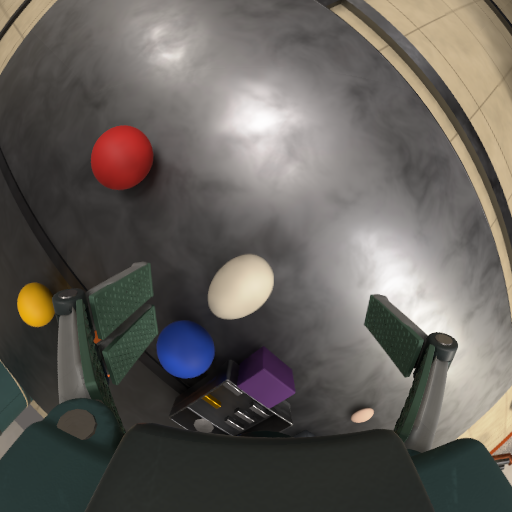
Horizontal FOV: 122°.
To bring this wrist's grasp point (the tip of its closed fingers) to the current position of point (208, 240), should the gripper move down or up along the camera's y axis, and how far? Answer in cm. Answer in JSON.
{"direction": "up", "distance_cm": 5.4}

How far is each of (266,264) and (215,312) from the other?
67 millimetres

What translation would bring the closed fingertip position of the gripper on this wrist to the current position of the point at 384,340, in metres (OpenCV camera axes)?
(0.082, 0.018, -0.034)

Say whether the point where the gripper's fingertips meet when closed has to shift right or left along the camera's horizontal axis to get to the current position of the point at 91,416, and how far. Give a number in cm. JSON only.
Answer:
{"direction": "left", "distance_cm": 4.0}

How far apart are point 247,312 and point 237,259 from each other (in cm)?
5.0

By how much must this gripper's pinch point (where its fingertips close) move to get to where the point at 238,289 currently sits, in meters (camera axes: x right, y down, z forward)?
(-0.018, -0.009, 0.033)

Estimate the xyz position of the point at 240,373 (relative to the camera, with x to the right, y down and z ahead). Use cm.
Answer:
(-1.8, 13.8, 25.9)

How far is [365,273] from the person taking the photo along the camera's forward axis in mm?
253

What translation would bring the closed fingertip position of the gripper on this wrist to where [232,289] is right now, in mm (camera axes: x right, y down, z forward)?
(-24, -9, 35)

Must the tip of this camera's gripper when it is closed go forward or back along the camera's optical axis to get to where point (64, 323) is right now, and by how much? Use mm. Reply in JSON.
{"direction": "back", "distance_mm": 89}

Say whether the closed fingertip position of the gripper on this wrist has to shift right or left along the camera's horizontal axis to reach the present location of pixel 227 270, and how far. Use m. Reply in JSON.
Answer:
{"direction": "left", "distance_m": 0.029}

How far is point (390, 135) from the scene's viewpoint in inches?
8.53

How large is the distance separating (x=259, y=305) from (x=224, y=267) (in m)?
0.05

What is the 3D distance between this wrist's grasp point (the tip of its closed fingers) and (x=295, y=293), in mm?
98

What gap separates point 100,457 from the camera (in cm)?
2.7

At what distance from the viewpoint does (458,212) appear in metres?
0.23

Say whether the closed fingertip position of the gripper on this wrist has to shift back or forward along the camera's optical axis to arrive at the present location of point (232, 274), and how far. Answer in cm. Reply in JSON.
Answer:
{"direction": "forward", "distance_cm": 4.0}

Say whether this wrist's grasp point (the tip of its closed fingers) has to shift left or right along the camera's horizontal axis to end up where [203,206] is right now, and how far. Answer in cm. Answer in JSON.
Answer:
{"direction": "left", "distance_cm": 5.8}

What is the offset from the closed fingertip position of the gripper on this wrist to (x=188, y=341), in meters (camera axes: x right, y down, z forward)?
(-0.071, 0.047, 0.052)

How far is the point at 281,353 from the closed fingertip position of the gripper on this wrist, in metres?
0.14
